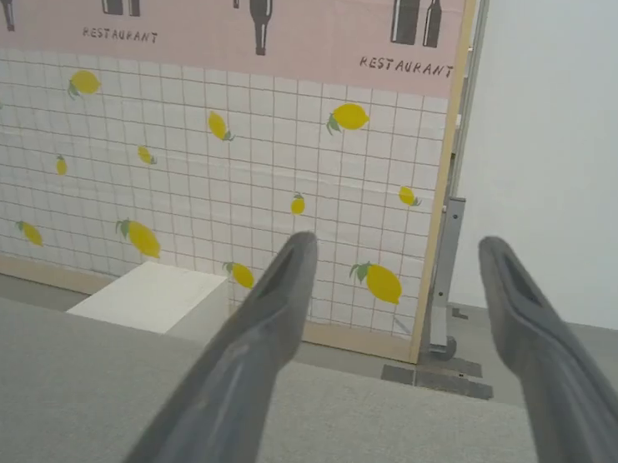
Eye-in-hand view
Where along the depth axis is point column 188, row 132, counting from the camera? Report lengths in centimetres. Answer: 93.3 cm
Which one is farther, camera-wise: point column 367, row 326 or point column 216, row 356? Answer: point column 367, row 326
What's the camera depth reading for point column 592, row 288? Report lengths in centimetres. Answer: 92.8 cm
Where along the depth axis is point column 494, row 210, counting from the camera? Report lengths in centimetres. Answer: 94.0 cm
